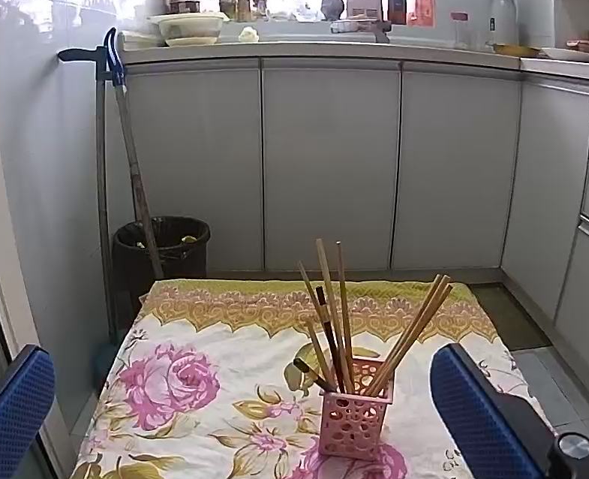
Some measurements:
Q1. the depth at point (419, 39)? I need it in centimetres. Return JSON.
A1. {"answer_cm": 169.7}

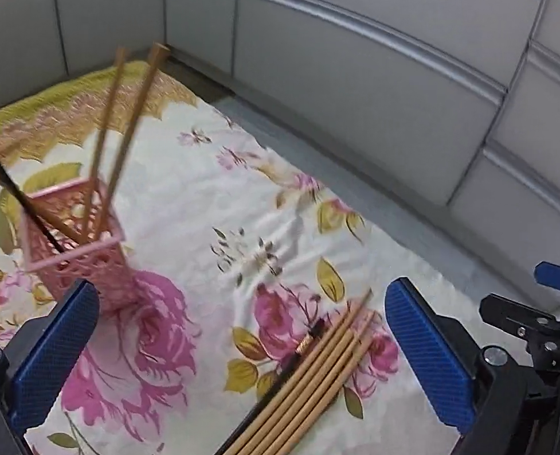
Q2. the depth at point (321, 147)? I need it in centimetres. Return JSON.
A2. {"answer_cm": 99.7}

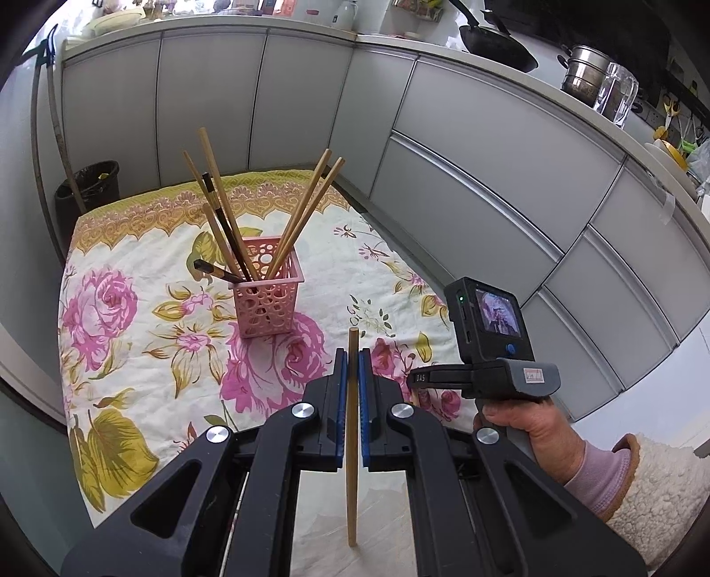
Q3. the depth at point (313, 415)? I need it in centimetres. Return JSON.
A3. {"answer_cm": 7.3}

